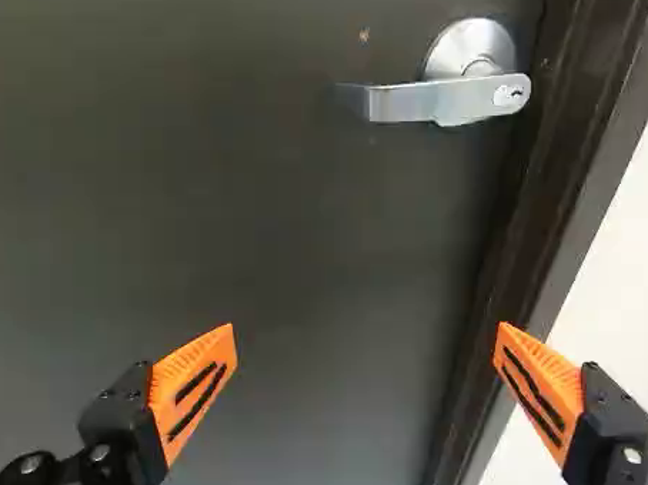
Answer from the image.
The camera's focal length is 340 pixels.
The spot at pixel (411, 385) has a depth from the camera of 532 mm.
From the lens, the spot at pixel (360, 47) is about 277 mm away.
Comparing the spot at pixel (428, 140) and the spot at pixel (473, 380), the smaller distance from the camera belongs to the spot at pixel (428, 140).
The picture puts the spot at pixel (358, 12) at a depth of 265 mm.
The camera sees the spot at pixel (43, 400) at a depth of 422 mm.
